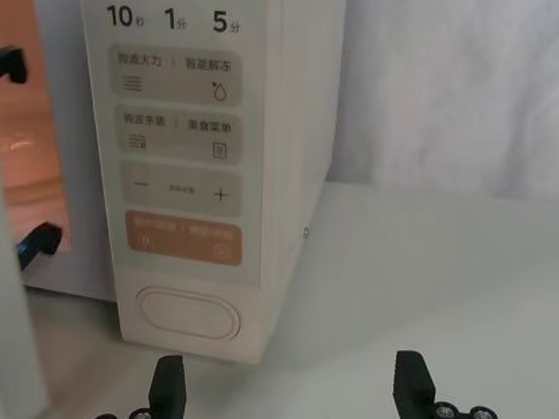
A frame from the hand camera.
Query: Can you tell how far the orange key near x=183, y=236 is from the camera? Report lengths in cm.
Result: 25.3 centimeters
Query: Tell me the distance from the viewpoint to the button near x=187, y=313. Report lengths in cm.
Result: 27.6 centimeters
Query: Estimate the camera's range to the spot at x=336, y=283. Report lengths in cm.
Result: 37.5 centimeters
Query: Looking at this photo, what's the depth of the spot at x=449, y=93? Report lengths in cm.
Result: 54.3 centimeters
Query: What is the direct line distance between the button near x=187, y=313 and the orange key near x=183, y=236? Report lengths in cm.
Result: 4.7 centimeters
